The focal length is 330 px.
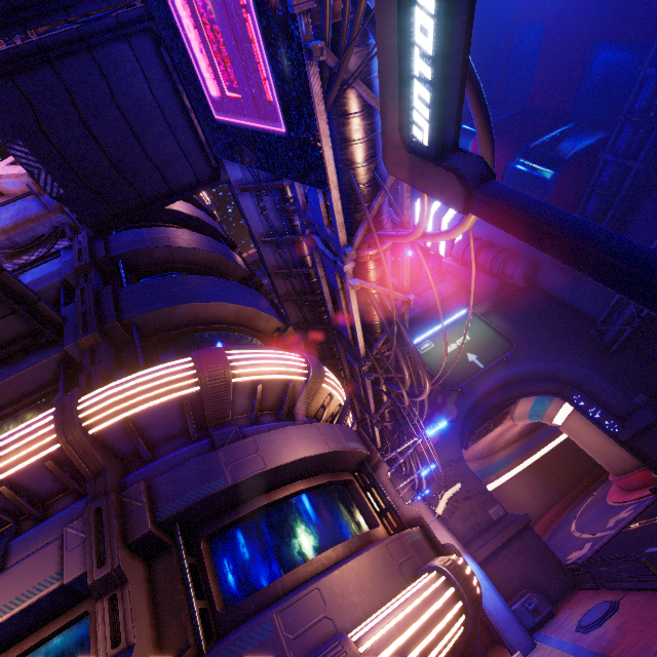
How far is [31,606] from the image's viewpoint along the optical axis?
438 cm

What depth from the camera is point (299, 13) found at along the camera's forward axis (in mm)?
4805

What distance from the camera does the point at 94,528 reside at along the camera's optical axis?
451 centimetres

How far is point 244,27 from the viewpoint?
5523mm

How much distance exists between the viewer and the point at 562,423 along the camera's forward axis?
35500 millimetres

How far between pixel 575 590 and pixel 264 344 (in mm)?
22673

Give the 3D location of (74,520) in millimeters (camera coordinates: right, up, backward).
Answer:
(-3801, -2879, -4914)

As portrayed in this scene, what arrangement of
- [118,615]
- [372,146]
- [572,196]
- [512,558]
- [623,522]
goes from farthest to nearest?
[572,196] → [623,522] → [512,558] → [372,146] → [118,615]

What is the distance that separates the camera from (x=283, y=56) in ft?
17.7

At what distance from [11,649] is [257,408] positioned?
4545 mm

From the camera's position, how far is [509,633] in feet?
51.7

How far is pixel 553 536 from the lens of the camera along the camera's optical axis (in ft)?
131

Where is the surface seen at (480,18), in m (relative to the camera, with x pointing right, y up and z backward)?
(16.76, 34.04, -36.12)

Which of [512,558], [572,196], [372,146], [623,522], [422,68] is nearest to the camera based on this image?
[422,68]

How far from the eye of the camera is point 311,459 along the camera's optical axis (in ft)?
19.5

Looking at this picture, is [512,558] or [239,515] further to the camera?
[512,558]

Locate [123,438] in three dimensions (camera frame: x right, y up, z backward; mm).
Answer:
(-3412, -1838, -5473)

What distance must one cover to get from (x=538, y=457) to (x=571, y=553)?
38.0 m

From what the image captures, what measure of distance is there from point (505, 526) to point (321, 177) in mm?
24404

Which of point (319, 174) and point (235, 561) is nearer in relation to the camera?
point (235, 561)

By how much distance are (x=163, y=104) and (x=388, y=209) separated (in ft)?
21.1

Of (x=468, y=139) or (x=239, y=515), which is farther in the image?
(x=468, y=139)

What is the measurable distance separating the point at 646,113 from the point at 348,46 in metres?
27.4
